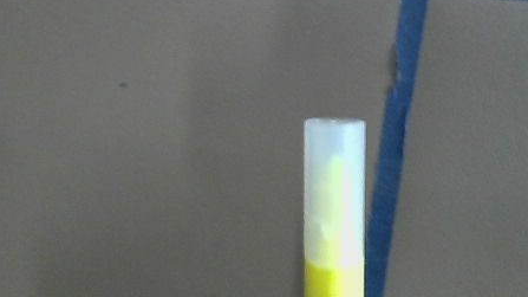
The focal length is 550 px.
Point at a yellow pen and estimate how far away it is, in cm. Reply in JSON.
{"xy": [333, 140], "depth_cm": 13.1}
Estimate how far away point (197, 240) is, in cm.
22.0
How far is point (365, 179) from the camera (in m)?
0.21
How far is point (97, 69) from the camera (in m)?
0.22
